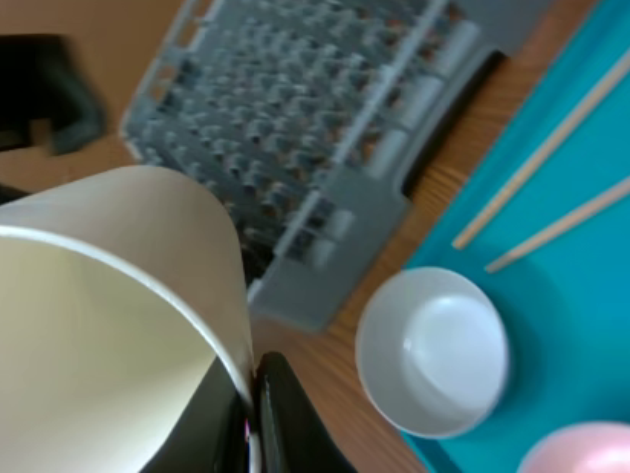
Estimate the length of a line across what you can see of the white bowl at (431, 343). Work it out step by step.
True size ≈ 12.0 cm
Edge pixels: (432, 268), (432, 437)
Size in pixels = 437 - 268 = 169 px
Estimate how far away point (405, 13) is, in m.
0.52
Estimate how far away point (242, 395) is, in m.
0.08
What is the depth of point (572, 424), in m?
0.32
